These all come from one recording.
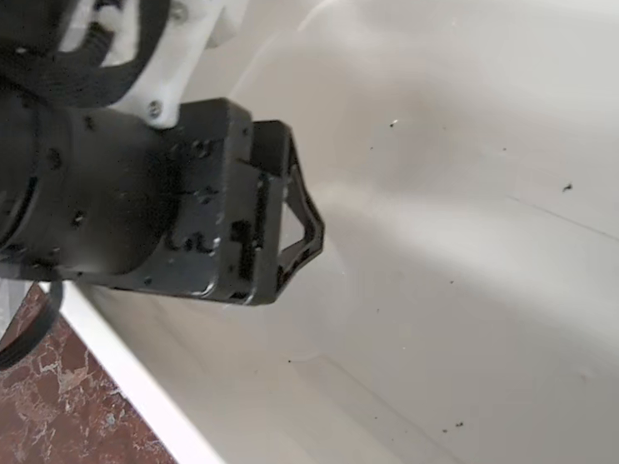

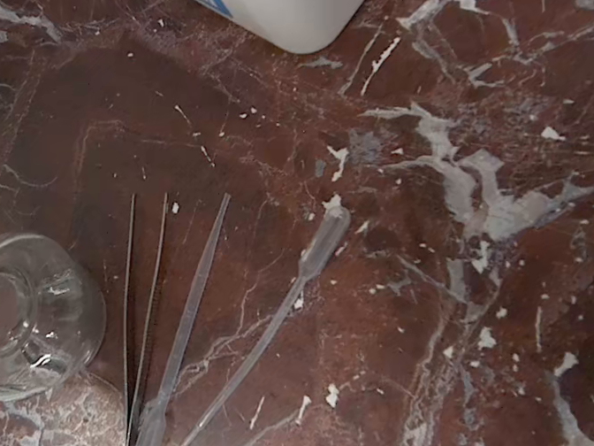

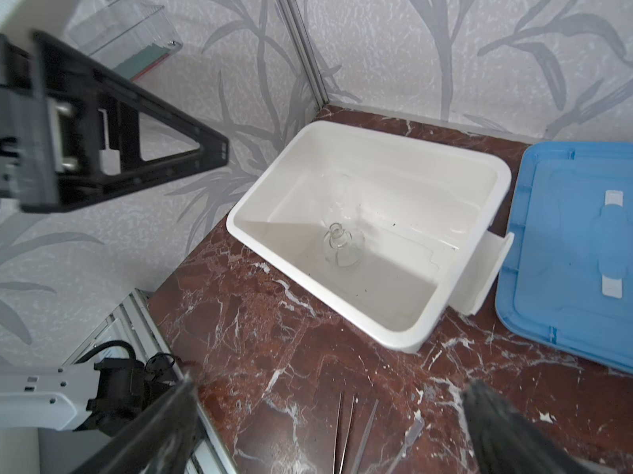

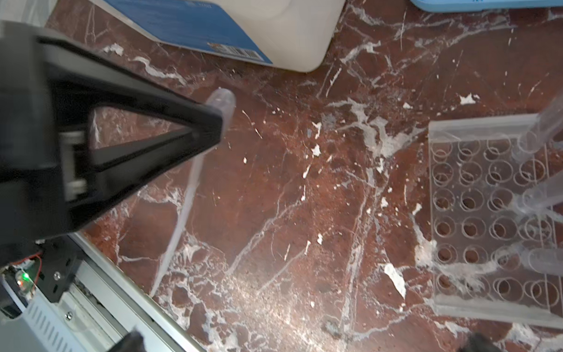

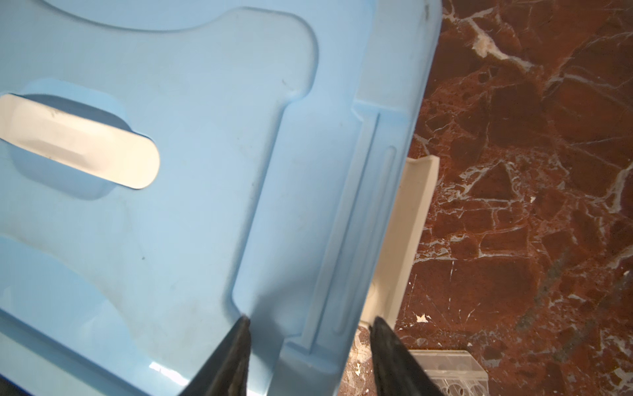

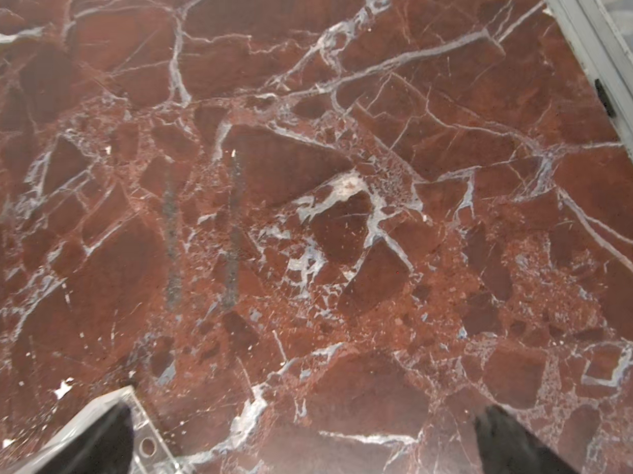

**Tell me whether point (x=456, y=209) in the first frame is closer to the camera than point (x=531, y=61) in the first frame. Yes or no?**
No.

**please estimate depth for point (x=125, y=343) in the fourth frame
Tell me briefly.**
Roughly 9cm.

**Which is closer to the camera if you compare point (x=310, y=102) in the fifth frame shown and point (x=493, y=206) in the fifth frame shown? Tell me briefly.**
point (x=310, y=102) in the fifth frame shown

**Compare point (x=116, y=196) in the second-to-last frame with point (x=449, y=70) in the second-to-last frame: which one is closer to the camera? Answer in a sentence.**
Point (x=116, y=196) in the second-to-last frame is closer to the camera.

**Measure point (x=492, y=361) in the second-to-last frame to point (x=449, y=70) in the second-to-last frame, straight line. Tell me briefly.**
Roughly 30cm.

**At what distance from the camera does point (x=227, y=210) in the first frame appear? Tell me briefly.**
Estimated at 19cm.

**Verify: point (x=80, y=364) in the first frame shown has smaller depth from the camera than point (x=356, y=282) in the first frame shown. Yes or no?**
No.

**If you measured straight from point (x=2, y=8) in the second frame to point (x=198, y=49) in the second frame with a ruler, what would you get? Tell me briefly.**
Around 16cm, point to point.

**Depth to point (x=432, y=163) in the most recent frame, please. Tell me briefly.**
Around 24cm.

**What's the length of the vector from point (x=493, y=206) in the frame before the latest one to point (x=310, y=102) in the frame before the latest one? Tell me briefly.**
Looks like 25cm.

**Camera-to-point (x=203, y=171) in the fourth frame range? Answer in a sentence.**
That's 37cm.

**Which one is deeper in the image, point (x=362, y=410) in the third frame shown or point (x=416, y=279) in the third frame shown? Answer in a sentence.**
Point (x=416, y=279) in the third frame shown lies farther out.

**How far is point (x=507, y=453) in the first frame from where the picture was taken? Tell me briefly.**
Approximately 29cm.

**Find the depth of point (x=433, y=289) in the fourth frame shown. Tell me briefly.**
Close to 25cm.

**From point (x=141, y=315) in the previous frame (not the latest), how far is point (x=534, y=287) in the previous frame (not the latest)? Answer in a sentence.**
My estimate is 34cm.

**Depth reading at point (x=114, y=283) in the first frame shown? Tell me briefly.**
20cm from the camera.

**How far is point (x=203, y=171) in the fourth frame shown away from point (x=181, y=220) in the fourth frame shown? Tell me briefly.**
Best guess: 6cm.

